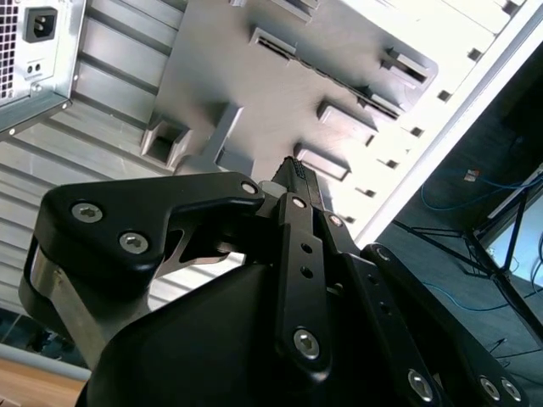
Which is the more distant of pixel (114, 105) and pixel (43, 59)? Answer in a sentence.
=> Pixel (114, 105) is more distant.
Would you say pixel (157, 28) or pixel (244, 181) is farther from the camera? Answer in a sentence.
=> The more distant is pixel (157, 28).
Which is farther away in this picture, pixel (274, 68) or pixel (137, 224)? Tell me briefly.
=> Pixel (274, 68), by depth.
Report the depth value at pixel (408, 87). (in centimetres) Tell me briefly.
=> Estimated at 30.0 cm.
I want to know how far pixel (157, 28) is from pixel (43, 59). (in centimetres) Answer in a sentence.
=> It comes to 9.7 cm.
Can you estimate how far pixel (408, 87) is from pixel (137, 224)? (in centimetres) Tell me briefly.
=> roughly 29.0 cm
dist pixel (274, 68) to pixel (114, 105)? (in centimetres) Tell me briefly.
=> About 16.2 cm apart.
